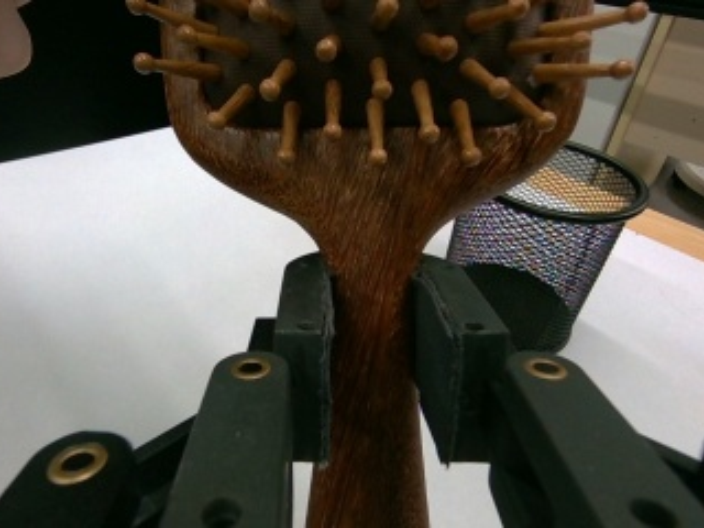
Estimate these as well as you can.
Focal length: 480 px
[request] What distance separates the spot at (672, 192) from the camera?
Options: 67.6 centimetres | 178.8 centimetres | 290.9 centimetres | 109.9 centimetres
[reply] 178.8 centimetres
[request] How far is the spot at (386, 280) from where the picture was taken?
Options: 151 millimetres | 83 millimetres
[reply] 83 millimetres
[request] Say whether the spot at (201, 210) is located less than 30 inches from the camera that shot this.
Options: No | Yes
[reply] Yes
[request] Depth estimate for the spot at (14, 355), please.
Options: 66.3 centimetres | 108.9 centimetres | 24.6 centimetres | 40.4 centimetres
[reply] 24.6 centimetres
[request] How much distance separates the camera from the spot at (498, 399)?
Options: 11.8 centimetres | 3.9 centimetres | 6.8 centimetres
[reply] 6.8 centimetres
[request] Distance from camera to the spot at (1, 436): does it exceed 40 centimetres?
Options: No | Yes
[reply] No
